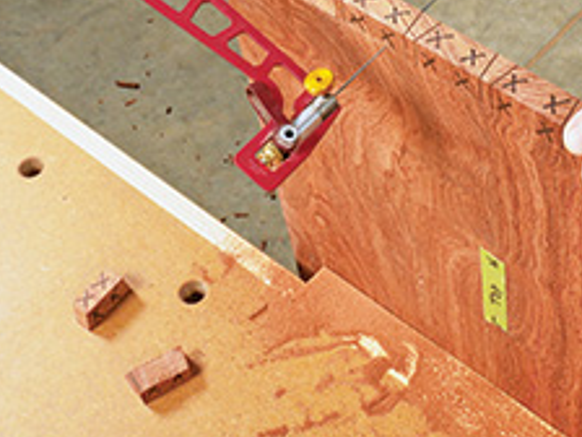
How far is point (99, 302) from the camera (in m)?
1.264
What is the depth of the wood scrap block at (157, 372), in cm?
120.8
